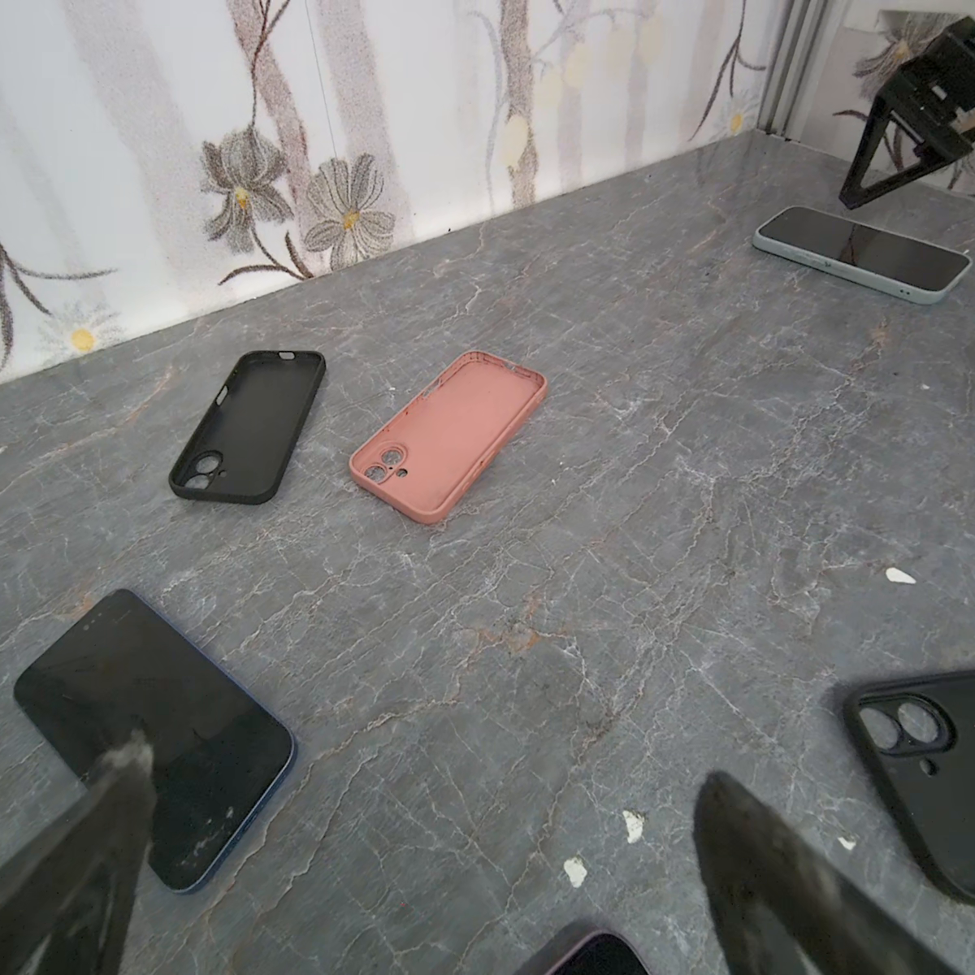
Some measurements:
**Which direction, left or right, would you tug the dark phone at (119, 678) to get it farther from the middle of the image?**
Left.

**Sweeping left in the camera image, does the gripper travel toward or away from the dark phone at (119, 678)?**
Toward.

